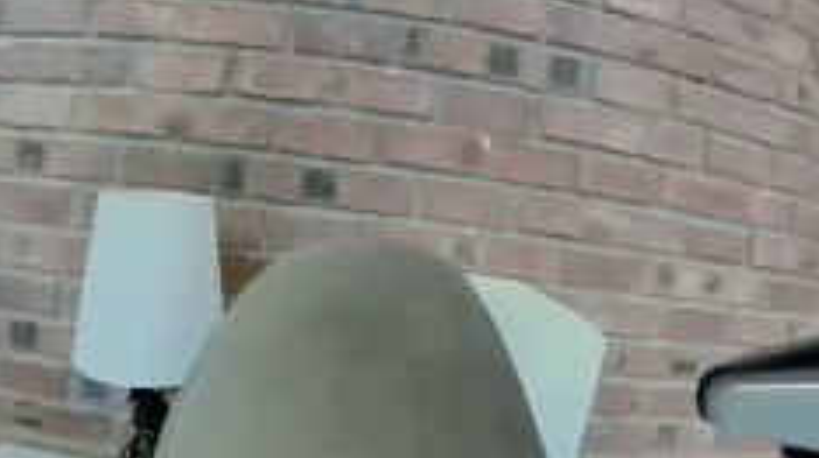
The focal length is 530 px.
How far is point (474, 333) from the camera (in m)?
0.098
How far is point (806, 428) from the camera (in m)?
0.176
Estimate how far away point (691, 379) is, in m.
0.701
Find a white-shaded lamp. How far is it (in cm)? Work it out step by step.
Position in the image: (148, 312)
Endpoints: (138, 385), (165, 195)
Apparent size = √((165 - 138)² + (385 - 195)²) = 192 px
Physical size ≈ 17.9 cm
Depth = focal length · physical size / apparent size = 530 · 17.9 / 192 = 49.4 cm
